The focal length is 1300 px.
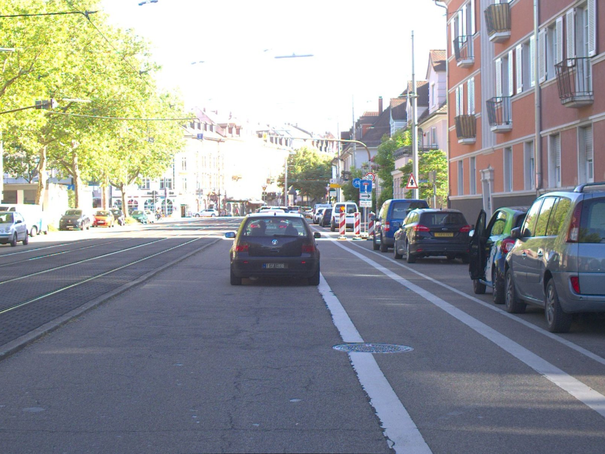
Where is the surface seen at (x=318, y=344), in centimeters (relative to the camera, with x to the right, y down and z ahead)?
(18, 128, 1429)

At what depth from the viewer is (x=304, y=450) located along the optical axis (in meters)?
8.17

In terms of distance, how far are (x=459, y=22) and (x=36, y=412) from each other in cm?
5139

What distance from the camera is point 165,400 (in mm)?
10182

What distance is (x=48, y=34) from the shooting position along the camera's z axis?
6560 cm

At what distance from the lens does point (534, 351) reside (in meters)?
13.8

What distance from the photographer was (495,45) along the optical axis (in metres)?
49.2

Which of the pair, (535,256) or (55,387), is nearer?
(55,387)

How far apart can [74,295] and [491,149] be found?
106 feet

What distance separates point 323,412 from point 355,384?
54.0 inches

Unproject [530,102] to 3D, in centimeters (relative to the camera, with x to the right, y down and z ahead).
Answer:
(742, -402, 4229)

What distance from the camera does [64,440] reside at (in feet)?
27.5

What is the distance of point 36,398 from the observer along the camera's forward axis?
10148 mm

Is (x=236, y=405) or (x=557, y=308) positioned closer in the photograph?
(x=236, y=405)

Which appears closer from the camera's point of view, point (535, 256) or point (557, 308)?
point (557, 308)

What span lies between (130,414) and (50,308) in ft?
28.2

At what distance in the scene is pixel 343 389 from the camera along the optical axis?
10.9 metres

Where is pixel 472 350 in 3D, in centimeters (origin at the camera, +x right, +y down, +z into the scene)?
(181, 131, 1386)

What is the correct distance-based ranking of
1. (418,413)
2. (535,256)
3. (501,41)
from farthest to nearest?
(501,41) → (535,256) → (418,413)

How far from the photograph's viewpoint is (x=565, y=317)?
15.6 metres

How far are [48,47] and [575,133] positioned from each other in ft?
130

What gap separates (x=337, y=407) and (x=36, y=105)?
6056 centimetres

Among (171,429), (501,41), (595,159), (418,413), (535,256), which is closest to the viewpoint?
(171,429)
